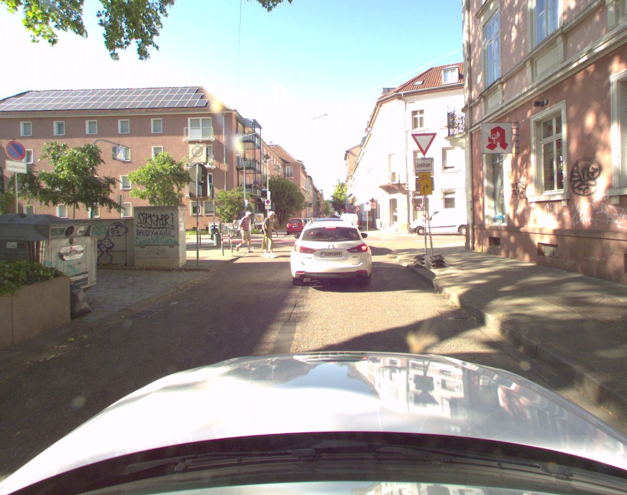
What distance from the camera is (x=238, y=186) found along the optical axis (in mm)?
33643

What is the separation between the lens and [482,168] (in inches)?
444

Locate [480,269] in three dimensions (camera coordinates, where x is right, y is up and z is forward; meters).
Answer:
(4.02, -0.51, 8.26)

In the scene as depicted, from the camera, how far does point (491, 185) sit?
11057 millimetres

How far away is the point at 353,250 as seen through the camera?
24.4ft

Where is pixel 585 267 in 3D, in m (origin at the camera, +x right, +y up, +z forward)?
(5.35, -0.38, 6.65)

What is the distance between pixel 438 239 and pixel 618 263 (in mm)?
14622

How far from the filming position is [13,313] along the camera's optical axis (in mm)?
4826

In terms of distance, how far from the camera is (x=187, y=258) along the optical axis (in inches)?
495

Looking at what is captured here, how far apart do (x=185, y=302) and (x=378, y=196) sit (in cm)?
3328

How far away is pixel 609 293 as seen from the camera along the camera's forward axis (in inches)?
205

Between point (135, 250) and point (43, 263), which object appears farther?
point (135, 250)

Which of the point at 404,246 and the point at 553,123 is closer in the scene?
the point at 553,123

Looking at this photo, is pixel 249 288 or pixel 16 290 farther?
pixel 249 288

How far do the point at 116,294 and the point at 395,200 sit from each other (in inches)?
1329

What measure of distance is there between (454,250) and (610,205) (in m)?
6.32

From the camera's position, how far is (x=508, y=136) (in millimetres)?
8967

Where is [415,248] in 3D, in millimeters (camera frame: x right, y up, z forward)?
(4648, -5, 15655)

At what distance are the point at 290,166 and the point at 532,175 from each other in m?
64.5

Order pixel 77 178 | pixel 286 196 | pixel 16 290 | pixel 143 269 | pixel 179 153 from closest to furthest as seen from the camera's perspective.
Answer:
pixel 16 290, pixel 143 269, pixel 77 178, pixel 179 153, pixel 286 196

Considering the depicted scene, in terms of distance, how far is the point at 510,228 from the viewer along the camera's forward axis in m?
9.52

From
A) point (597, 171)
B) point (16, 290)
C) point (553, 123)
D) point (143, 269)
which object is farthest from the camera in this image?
point (143, 269)

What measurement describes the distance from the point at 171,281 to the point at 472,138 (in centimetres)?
1067
